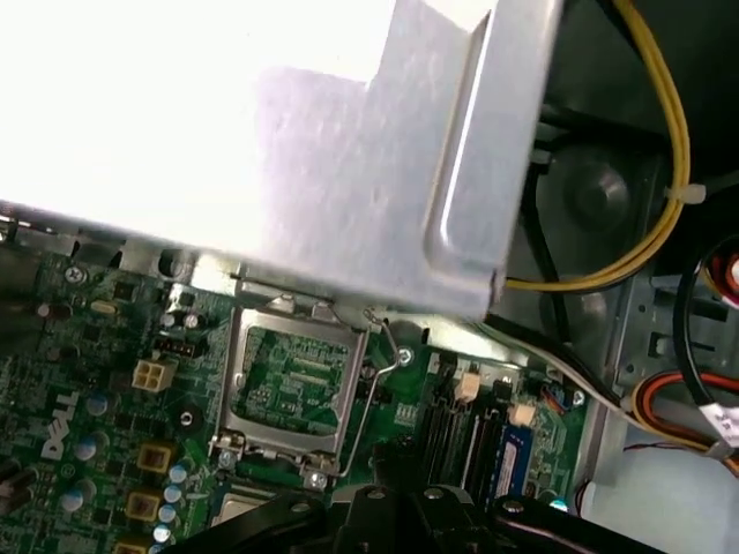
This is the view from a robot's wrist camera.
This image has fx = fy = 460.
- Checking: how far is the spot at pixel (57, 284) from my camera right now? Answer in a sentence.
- In camera coordinates, the spot at pixel (57, 284) has a depth of 178 mm.
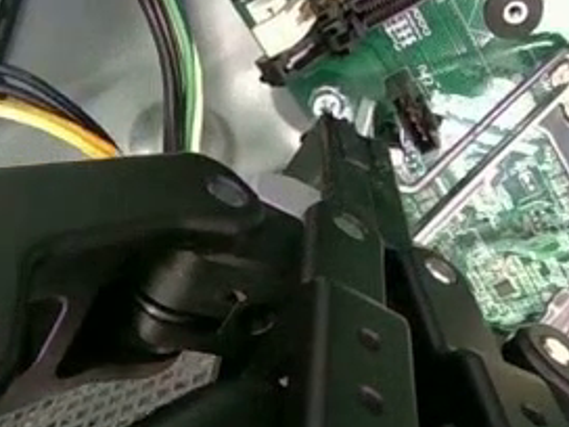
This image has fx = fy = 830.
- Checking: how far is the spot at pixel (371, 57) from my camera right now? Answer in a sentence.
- In camera coordinates, the spot at pixel (371, 57) has a depth of 179 mm.
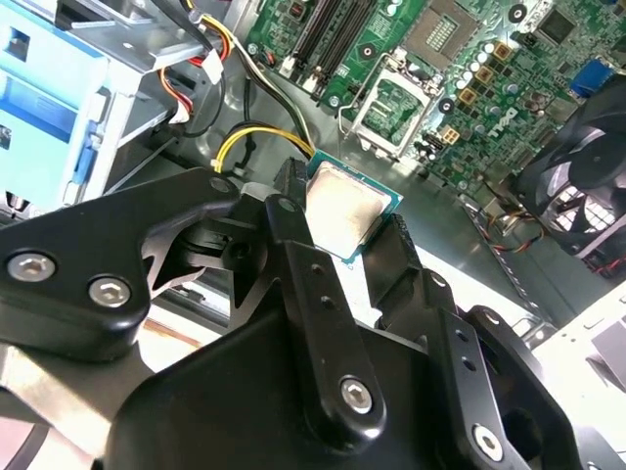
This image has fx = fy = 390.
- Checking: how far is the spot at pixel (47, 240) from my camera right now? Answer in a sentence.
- In camera coordinates, the spot at pixel (47, 240) has a depth of 68 mm.
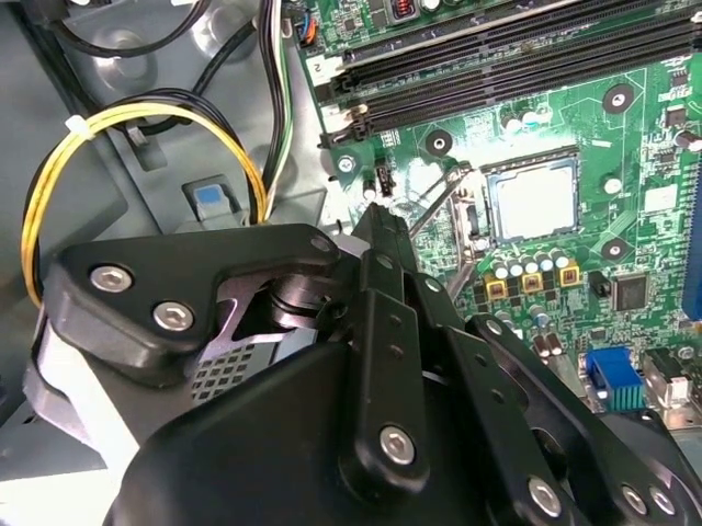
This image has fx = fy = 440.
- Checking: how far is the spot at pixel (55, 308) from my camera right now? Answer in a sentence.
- In camera coordinates, the spot at pixel (55, 308) has a depth of 72 mm.
